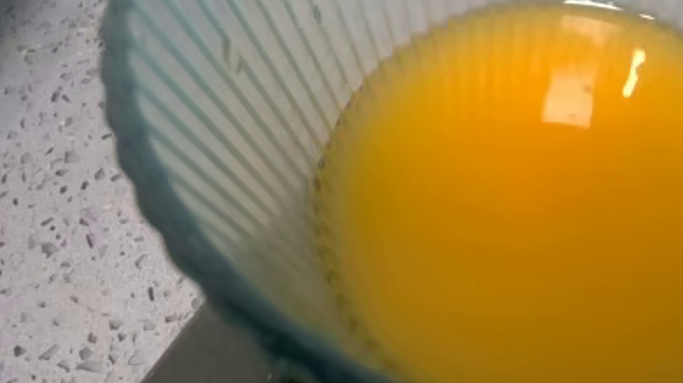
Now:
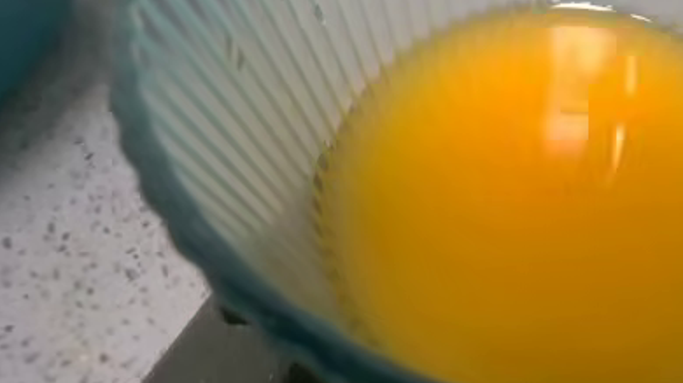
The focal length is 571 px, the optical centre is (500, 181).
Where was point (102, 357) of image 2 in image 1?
[16, 350]
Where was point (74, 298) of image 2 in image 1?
out of view
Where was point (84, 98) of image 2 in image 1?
out of view
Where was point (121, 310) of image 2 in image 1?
[38, 291]
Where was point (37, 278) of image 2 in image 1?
out of view
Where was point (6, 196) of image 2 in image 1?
out of view
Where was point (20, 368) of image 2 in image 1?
out of view
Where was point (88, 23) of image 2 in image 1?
out of view
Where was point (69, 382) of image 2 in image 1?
out of view
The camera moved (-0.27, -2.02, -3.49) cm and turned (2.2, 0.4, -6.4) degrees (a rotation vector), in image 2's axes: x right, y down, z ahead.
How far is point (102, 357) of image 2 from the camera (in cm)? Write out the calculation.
Match in image 1: (16, 350)
Lens distortion: too large to triangulate
Estimated depth ~ 16.8 cm
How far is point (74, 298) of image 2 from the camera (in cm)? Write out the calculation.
Match in image 1: out of view, so can't triangulate
Estimated depth ~ 17.7 cm
